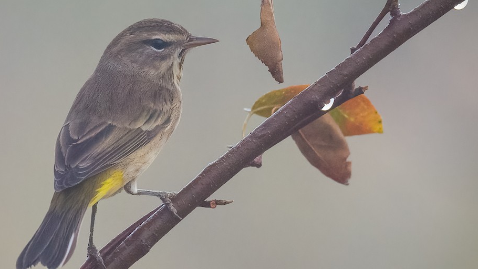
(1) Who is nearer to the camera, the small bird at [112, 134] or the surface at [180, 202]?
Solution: The surface at [180, 202]
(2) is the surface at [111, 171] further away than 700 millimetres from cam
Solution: No
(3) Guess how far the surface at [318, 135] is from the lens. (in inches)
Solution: 9.1 inches
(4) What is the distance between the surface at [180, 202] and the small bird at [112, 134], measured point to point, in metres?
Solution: 0.118 metres
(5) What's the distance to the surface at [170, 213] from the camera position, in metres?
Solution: 0.215 metres
